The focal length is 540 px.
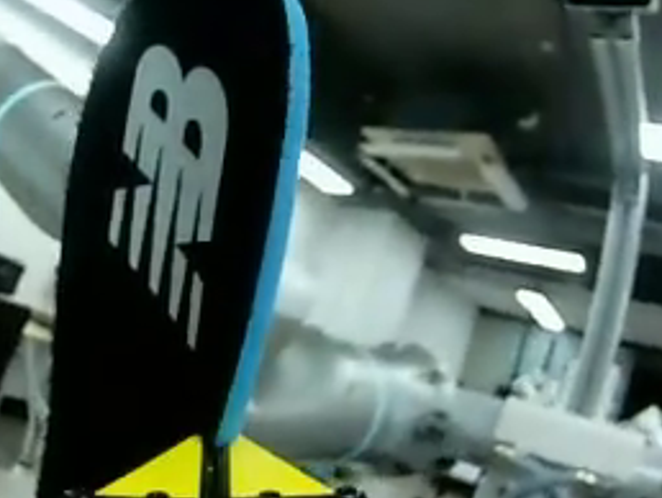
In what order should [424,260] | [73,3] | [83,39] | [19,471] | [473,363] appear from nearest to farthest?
[19,471] → [73,3] → [83,39] → [424,260] → [473,363]

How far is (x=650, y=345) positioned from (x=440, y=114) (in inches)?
150.73

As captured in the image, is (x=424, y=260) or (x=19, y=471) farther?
(x=424, y=260)

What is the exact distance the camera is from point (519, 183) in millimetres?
3733

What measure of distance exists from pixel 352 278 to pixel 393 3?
2530mm

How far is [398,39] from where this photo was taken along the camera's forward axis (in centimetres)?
331.1

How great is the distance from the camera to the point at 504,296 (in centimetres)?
605.9

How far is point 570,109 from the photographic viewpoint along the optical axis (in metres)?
3.298

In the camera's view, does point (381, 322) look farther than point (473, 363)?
No

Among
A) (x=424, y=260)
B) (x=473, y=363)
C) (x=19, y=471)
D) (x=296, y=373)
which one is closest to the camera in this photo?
(x=296, y=373)

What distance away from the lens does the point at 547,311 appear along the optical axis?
19.116 ft

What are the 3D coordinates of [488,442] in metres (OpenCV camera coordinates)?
(0.172, 0.200, 0.528)

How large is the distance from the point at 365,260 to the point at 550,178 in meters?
1.855

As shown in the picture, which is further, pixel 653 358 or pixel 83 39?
pixel 653 358

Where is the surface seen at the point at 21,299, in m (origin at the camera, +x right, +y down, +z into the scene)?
(-1.825, 0.313, 2.845)

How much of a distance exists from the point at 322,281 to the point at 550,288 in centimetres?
265.5

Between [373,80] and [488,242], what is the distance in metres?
1.868

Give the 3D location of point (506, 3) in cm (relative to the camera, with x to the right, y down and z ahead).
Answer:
(101.6, -130.9, 265.8)

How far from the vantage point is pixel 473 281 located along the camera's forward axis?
6.138 metres

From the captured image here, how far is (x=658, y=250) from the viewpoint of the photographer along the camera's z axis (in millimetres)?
3831

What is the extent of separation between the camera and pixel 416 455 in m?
0.537

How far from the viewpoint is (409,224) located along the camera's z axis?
515.5 cm

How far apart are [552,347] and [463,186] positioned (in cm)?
314.8
